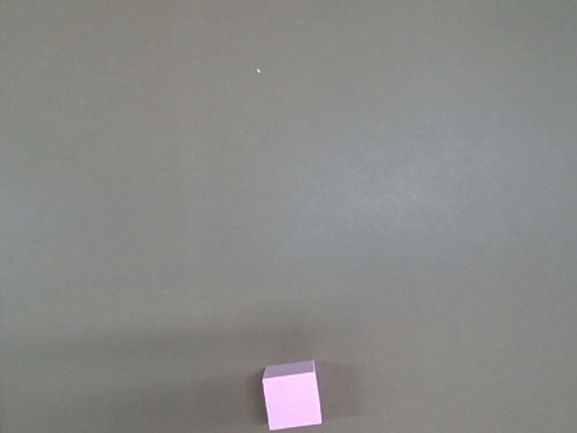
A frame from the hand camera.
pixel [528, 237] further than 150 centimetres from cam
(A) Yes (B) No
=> (B)
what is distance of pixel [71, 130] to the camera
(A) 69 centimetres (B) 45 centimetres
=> (A)
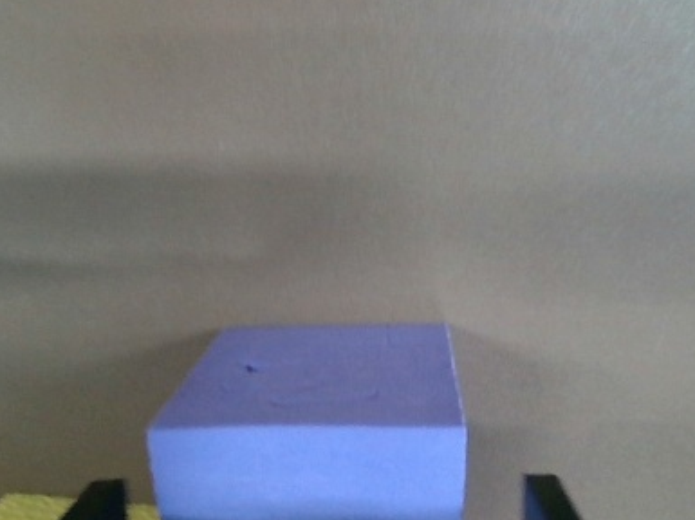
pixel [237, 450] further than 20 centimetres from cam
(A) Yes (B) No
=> (B)
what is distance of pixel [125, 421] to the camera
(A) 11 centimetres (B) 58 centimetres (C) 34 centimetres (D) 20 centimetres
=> (D)
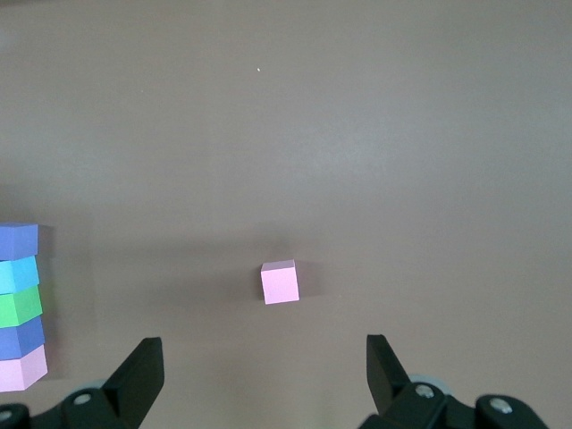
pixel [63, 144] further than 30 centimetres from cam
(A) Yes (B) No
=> (A)
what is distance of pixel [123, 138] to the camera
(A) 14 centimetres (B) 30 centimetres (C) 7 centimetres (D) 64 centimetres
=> (D)
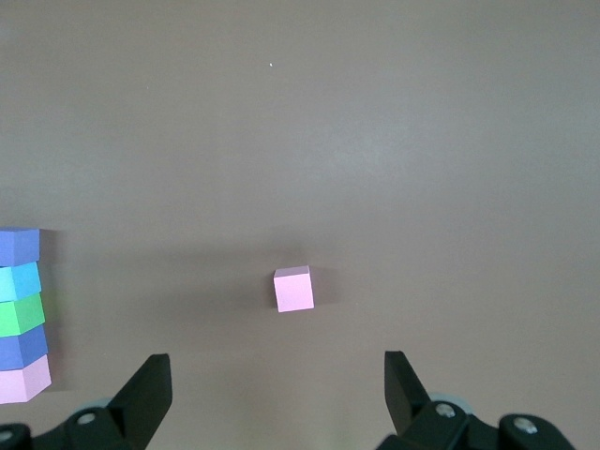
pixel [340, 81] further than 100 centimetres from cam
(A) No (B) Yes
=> (A)
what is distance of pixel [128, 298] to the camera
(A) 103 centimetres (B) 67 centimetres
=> (B)
